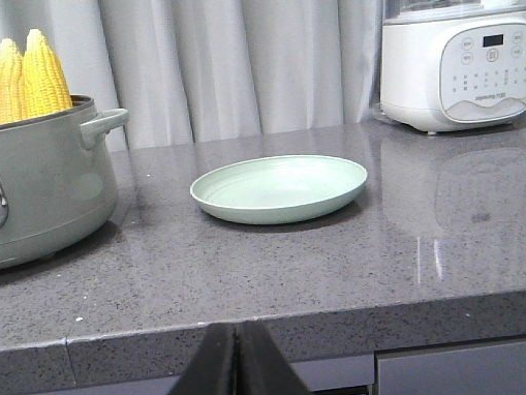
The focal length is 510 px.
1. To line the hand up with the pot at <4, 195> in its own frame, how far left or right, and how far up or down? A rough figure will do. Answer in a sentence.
It's 19 cm to the left and 6 cm down.
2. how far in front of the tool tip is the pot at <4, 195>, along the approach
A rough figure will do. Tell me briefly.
32 cm forward.
